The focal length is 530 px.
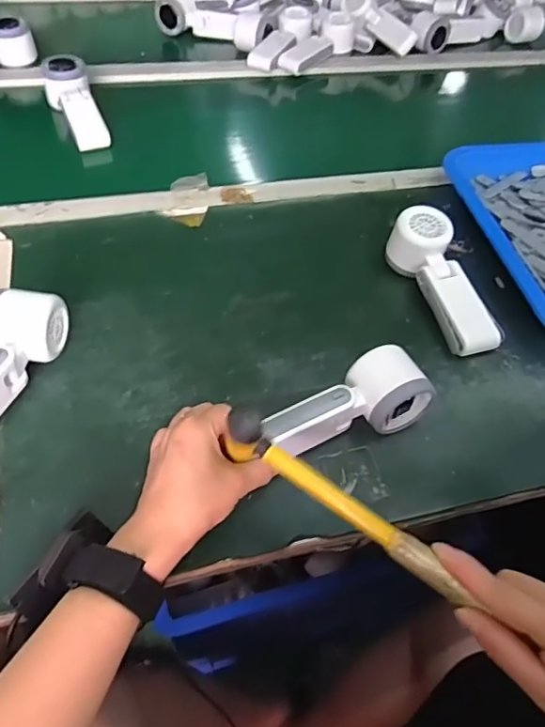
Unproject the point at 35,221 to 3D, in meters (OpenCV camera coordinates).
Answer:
(-0.264, -0.158, 0.590)

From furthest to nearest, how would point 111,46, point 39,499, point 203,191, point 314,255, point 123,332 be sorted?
point 111,46, point 203,191, point 314,255, point 123,332, point 39,499

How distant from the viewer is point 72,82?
0.73 meters

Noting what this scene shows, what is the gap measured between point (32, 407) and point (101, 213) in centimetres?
26.5

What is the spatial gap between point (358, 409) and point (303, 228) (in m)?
0.26

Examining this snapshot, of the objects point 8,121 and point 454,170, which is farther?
point 8,121

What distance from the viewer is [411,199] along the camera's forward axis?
0.66m

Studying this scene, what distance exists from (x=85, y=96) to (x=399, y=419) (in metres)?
0.61

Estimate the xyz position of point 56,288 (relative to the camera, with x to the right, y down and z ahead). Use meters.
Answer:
(-0.219, -0.076, 0.538)

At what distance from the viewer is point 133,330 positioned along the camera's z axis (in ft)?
1.66

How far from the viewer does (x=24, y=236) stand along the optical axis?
1.893 ft

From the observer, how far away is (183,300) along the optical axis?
1.748 feet

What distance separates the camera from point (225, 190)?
0.65 m

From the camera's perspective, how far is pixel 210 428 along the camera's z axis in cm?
37.4

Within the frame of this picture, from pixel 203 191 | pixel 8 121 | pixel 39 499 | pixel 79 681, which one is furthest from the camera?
pixel 8 121

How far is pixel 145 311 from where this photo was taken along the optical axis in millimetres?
523

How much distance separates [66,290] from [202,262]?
14.2 centimetres

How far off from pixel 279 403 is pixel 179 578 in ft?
0.55

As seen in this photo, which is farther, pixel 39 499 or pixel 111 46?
pixel 111 46

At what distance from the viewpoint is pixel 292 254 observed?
1.915 feet

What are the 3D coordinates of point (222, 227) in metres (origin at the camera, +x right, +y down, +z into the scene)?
(-0.057, -0.155, 0.606)

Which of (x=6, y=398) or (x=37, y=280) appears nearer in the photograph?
(x=6, y=398)

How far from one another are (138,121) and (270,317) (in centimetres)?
151.2
